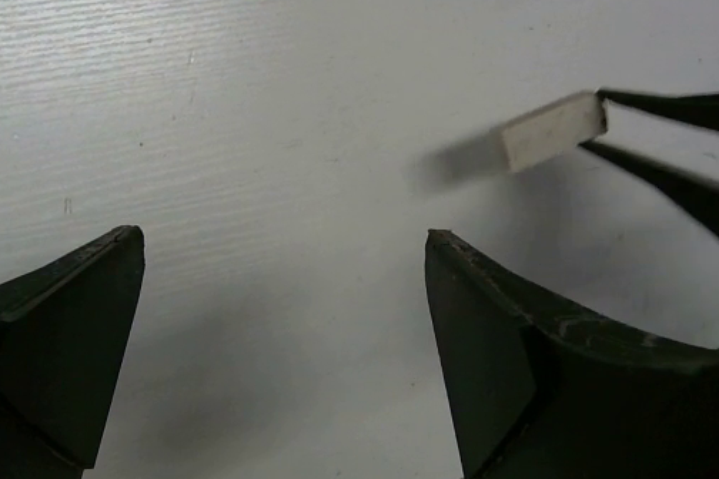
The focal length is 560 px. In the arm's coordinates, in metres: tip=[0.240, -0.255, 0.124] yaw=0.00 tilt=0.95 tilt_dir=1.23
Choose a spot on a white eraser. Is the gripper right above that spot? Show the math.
White eraser: at (551, 130)
Spot straight below the gripper: (185, 212)
Error right in the picture: about 0.147 m
Error up in the picture: about 0.037 m
Picture right, in the arm's axes = (cos(yaw), sin(yaw)) = (cos(0.00), sin(0.00)) = (1.000, 0.000)
Picture up, in the arm's axes = (-sin(yaw), cos(yaw)) = (0.000, 1.000)
Move = error right * picture right + error up * picture up = 0.147 * (1.000, 0.000) + 0.037 * (0.000, 1.000) = (0.147, 0.037) m
Target = tip + move = (0.240, -0.255) + (0.147, 0.037) = (0.387, -0.218) m
Distance to move = sqrt(0.147^2 + 0.037^2) = 0.152 m
Lined up (within 0.02 m)? 0.152 >= 0.02, so no
